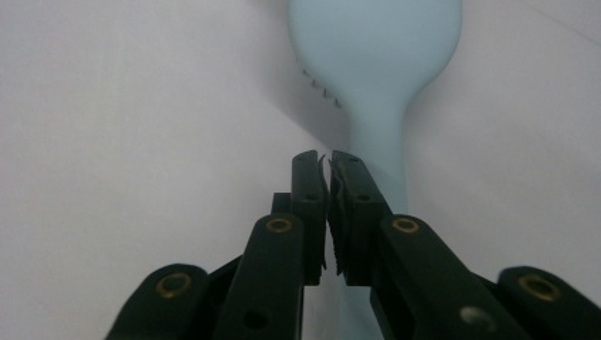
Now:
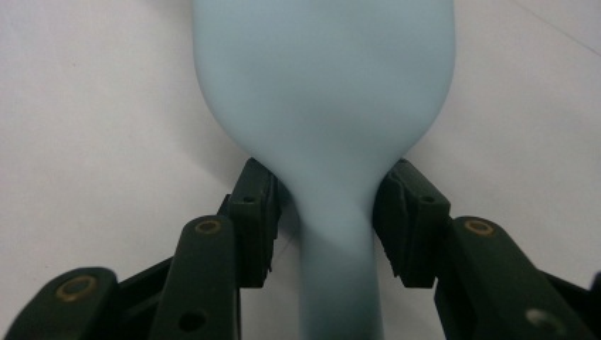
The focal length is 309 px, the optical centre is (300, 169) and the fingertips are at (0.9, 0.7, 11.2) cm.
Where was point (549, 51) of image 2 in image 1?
[547, 33]
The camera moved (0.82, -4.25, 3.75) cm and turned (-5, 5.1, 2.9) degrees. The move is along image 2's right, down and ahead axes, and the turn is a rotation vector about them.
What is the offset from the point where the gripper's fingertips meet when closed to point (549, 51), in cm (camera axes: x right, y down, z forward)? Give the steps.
Same point in image 1: (547, 33)
Lens distortion: small
Corrected for the turn = (547, 33) rotated by (5, -5.1, -2.9) degrees = (507, -2)
Disparity in y = -2 − 51 = -53 px
Pixels from centre = -2 − 169 = -171 px
Depth = (focal length × move down − pixels from centre × move ahead) ÷ disparity = (309 × (-4.25) − (-171) × 3.75) ÷ (-53) = (-1313.25 − (-641.25)) ÷ (-53) = -672 ÷ (-53) = 12.7 cm
Right of the camera ≈ 10.4 cm
Down from the camera ≈ -4.9 cm
From the fingertips = (right, down, depth) − fingertips = (10.4, -4.9, 12.7) − (0.9, 0.7, 11.2) = (9.5, -5.6, 1.5) cm
Would closing now pinch that exact spot? no
